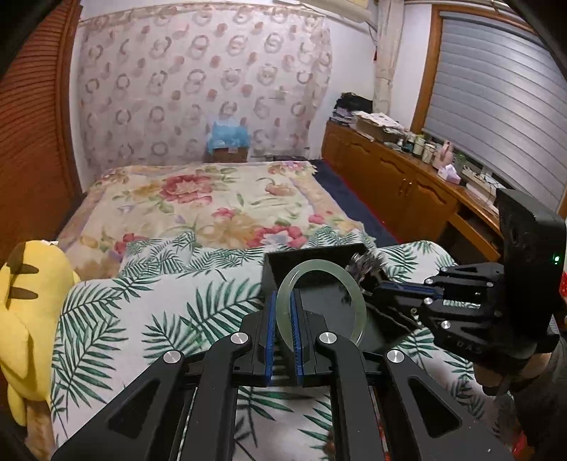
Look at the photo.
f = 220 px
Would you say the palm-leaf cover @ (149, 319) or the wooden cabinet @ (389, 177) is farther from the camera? The wooden cabinet.
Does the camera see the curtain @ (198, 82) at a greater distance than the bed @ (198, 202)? Yep
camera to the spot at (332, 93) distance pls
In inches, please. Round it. The depth is 69 inches.
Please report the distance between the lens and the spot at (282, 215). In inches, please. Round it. It's roughly 35 inches from the lens.
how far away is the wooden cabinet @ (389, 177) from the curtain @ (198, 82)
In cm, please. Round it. I'd say 169 centimeters.
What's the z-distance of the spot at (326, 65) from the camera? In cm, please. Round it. Around 152 centimeters.
